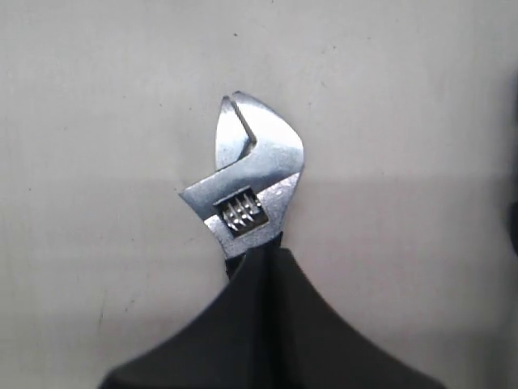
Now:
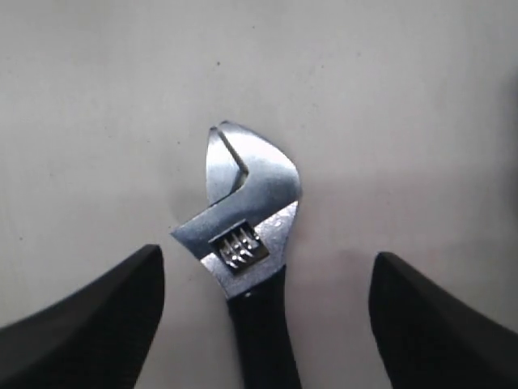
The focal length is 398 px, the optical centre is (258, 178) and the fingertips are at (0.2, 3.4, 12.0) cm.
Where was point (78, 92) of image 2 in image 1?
[95, 51]
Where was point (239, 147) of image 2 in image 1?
[249, 117]
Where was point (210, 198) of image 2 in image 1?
[218, 164]
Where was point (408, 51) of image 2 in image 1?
[413, 42]
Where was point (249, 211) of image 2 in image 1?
[254, 178]
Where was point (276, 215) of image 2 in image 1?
[278, 184]
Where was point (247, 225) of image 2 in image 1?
[250, 192]
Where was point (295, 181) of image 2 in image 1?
[299, 153]
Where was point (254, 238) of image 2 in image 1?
[256, 204]
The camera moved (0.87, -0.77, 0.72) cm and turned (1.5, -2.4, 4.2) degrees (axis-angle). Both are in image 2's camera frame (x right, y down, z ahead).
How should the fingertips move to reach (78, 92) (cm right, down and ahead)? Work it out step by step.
Match in image 1: (95, 51)
Lens distortion: small
With the camera's turn undone = (95, 51) rotated by (-1.5, 2.4, -4.2) degrees = (107, 76)
Disparity in x = 107 − 78 = 29 px
Pixels from centre = 107 − 258 = -151 px
Depth = (focal length × move right − pixels from centre × move ahead) ÷ disparity = (398 × 0.87 − (-151) × 0.72) ÷ 29 = (346.26 − (-108.72)) ÷ 29 = 454.98 ÷ 29 = 15.7 cm
Right of the camera = (x − centre x) × depth ÷ focal length = (78 − 258) × 15.7 ÷ 398 = -7.1 cm
Down from the camera = (y − centre y) × depth ÷ focal length = (92 − 178) × 15.7 ÷ 398 = -3.4 cm
From the fingertips = (right, down, depth) − fingertips = (-7.1, -3.4, 15.7) − (0.2, 3.4, 12.0) = (-7.3, -6.8, 3.7) cm
Between the fingers? no
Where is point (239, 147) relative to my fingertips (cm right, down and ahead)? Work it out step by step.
Match in image 1: (249, 117)
Lens distortion: small
With the camera's turn undone = (249, 117) rotated by (-1.5, 2.4, -4.2) degrees = (262, 128)
Disparity in x = 262 − 239 = 23 px
Pixels from centre = 262 − 258 = 4 px
Depth = (focal length × move right − pixels from centre × move ahead) ÷ disparity = (398 × 0.87 − 4 × 0.72) ÷ 23 = (346.26 − 2.88) ÷ 23 = 343.38 ÷ 23 = 14.9 cm
Right of the camera = (x − centre x) × depth ÷ focal length = (239 − 258) × 14.9 ÷ 398 = -0.7 cm
Down from the camera = (y − centre y) × depth ÷ focal length = (147 − 178) × 14.9 ÷ 398 = -1.2 cm
From the fingertips = (right, down, depth) − fingertips = (-0.7, -1.2, 14.9) − (0.2, 3.4, 12.0) = (-0.9, -4.6, 2.9) cm
Between the fingers? no
